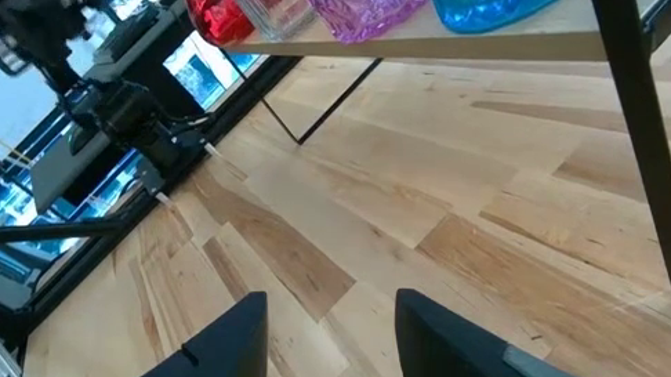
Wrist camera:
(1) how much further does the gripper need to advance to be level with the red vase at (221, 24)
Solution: ~349 mm
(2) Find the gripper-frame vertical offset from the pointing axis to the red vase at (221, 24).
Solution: 90 mm up
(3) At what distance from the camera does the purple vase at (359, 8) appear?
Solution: ~220 mm
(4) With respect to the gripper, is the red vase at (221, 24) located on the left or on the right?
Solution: Left
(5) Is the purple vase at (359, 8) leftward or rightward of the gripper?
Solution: Right
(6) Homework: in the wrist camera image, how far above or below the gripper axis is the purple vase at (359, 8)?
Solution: 82 mm up
